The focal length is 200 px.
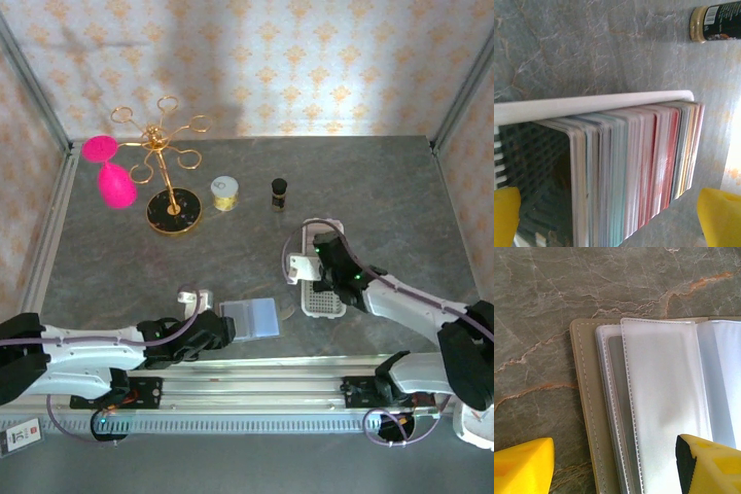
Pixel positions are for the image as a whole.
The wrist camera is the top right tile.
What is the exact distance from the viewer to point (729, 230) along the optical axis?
7.1 centimetres

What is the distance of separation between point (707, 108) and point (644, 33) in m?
0.204

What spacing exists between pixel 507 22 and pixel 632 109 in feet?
0.270

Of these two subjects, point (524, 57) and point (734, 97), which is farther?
point (734, 97)

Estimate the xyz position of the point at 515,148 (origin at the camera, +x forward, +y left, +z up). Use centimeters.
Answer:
(10.2, 5.3, -1.3)

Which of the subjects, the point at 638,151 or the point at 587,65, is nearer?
the point at 638,151

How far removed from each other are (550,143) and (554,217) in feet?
0.129

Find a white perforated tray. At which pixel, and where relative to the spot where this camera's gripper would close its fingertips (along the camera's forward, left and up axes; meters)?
(571,105), offset (-0.001, 0.018, 0.043)

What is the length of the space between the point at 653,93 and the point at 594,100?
52 mm

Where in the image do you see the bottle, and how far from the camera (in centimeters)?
(731, 20), 19.9 centimeters

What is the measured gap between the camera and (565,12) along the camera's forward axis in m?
0.122

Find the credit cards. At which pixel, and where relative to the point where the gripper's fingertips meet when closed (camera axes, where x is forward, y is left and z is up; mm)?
(638, 169), offset (27, -16, 7)

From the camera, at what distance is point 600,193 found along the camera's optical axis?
0.100 meters

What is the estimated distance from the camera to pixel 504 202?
7.8 cm

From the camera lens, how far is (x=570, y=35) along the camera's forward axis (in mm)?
128

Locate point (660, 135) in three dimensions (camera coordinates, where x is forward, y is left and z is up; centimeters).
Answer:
(13.1, -2.8, -0.7)

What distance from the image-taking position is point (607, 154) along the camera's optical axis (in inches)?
3.82

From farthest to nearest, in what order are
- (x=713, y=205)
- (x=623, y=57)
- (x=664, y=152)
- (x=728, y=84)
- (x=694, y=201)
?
1. (x=694, y=201)
2. (x=728, y=84)
3. (x=623, y=57)
4. (x=664, y=152)
5. (x=713, y=205)

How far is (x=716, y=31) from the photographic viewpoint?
213 mm

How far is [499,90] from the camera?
106 millimetres
